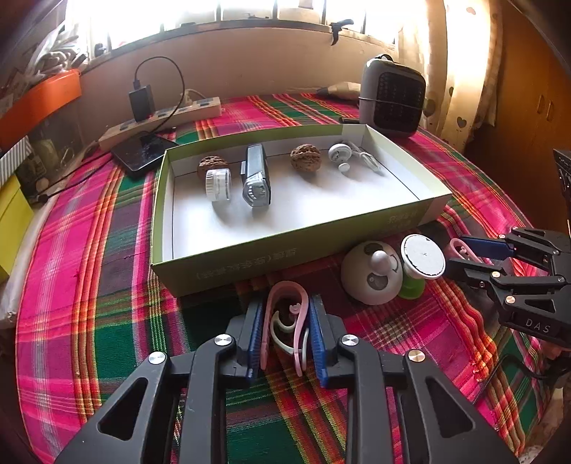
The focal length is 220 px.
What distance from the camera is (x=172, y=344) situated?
0.108 metres

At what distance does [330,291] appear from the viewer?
13.6cm

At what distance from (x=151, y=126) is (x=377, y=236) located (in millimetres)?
405

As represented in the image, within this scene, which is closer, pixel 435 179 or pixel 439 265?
pixel 439 265

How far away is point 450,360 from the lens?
0.327 feet

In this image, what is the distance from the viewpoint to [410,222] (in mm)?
162

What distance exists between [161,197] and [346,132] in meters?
0.223

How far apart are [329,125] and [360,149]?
0.061 m

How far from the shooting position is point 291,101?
0.423m

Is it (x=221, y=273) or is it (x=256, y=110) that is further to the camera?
(x=256, y=110)

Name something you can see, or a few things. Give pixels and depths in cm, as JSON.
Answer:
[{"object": "silver flashlight", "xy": [256, 175], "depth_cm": 16.4}, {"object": "power strip", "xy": [200, 107], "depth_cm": 32.3}, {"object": "phone", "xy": [143, 154], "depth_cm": 23.8}, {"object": "white dome gadget", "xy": [370, 274], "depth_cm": 12.6}, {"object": "shallow green box", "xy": [285, 246], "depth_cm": 12.5}]

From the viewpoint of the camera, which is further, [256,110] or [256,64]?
[256,64]

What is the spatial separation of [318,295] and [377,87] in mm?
316

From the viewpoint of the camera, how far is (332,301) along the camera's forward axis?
0.132m

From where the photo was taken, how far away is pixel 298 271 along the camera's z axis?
0.470ft

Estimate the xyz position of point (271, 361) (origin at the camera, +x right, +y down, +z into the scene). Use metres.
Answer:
(-0.008, 0.064, 0.107)

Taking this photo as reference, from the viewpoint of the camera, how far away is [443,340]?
0.361 feet

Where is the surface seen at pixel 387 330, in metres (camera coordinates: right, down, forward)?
(0.064, 0.055, 0.118)
